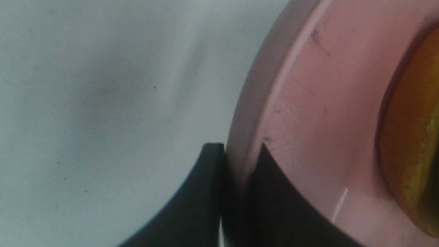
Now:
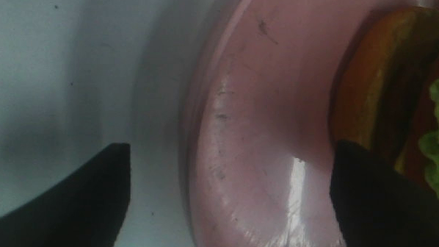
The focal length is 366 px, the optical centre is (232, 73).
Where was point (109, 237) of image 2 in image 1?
on the gripper
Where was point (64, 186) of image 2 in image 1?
on the gripper
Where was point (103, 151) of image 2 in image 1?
on the gripper
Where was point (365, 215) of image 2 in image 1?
on the gripper
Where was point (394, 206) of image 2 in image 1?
on the gripper
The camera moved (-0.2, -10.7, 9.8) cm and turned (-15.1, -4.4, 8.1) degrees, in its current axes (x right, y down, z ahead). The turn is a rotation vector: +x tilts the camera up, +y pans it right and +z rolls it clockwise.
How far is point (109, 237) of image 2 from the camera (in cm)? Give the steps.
Same point in image 1: it moves with the camera, so can't triangulate
Depth by eye ≈ 9.9 cm
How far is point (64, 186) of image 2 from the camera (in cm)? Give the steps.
Same point in image 1: it moves with the camera, so can't triangulate
Depth by eye ≈ 8.8 cm
